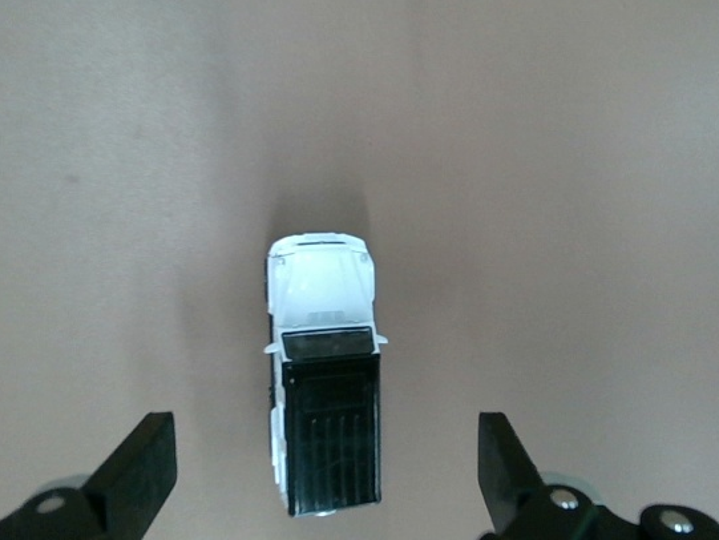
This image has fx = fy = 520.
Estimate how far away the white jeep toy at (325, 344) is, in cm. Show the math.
Actual span: about 12.0 cm
Endpoints: (325, 233), (325, 514)
Apparent span = 514 - 233 = 281 px
Distance = focal length * actual span / apparent span = 520 * 12.0 / 281 = 22.2 cm
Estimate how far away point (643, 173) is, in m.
0.300
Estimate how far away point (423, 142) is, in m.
0.270
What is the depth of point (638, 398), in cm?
31.2
